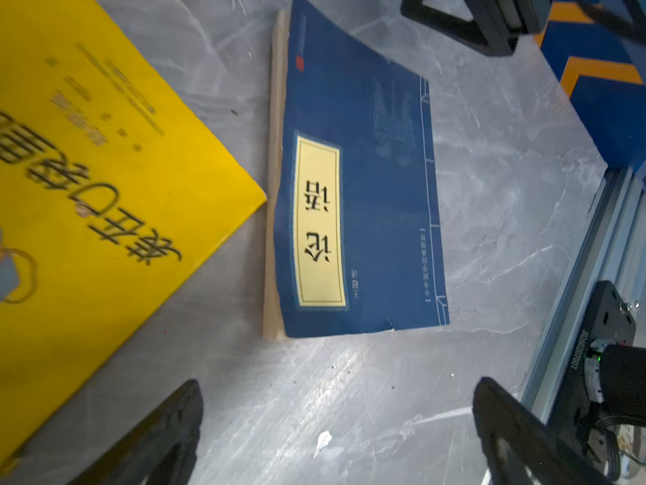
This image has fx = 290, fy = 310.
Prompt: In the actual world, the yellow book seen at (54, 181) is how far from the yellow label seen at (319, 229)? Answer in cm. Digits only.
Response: 11.8

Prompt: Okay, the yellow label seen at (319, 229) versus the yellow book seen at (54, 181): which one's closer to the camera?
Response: yellow book

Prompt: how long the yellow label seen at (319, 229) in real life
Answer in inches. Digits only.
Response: 3.6

